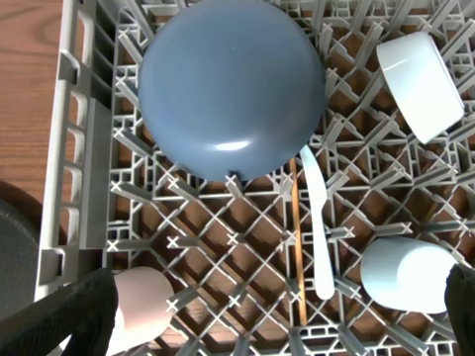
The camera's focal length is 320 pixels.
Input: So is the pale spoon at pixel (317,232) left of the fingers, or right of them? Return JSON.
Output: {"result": "right"}
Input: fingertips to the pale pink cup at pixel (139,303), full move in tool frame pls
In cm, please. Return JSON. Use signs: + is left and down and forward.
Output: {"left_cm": 13, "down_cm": 15, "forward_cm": 14}
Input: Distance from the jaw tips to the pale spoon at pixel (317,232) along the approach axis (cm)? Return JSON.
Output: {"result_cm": 22}
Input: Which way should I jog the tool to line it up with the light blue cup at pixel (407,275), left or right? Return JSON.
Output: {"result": "right"}
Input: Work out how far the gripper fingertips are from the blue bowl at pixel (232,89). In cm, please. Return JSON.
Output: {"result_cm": 24}
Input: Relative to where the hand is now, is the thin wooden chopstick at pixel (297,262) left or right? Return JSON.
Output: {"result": "right"}
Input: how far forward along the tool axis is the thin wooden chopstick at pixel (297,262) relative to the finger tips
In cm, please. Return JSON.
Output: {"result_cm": 21}
